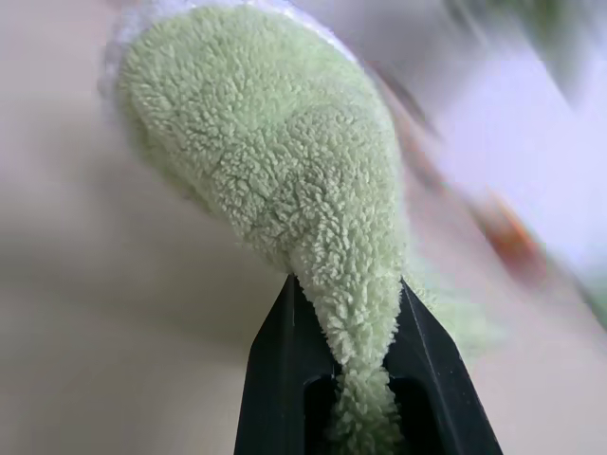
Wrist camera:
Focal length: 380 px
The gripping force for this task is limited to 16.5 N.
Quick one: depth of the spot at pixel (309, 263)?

Around 66 mm.

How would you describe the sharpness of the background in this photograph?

The background is heavily blurred, with streaks that suggest motion.

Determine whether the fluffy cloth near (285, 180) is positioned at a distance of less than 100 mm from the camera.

Yes.

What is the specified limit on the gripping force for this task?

16.5 N

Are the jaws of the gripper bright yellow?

No, they are black.

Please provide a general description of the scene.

A black gripper is positioned at the bottom of the view, with a pale green, fluffy cloth between its jaws. The cloth extends upward and to the left over a pale surface. The surroundings are blurred, with whitish areas and small patches of green and orange-red towards the right.

